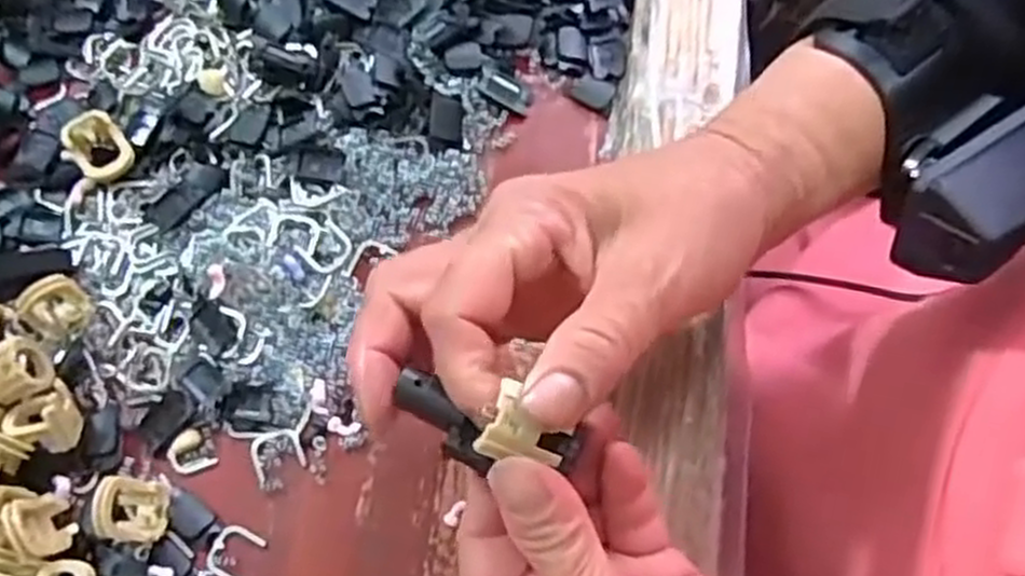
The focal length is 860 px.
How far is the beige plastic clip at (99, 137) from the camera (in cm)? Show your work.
Edges: (75, 117), (117, 179)
Physical size ≈ 3.0 cm
Apparent size = √((117 - 75)² + (179 - 117)²) = 75 px
Depth = focal length × physical size / apparent size = 860 × 3.0 / 75 = 34.4 cm
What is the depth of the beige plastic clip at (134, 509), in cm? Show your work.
Edges: (88, 509), (168, 509)
Physical size ≈ 2.8 cm
Apparent size = 168 - 88 = 80 px
Depth = focal length × physical size / apparent size = 860 × 2.8 / 80 = 30.1 cm
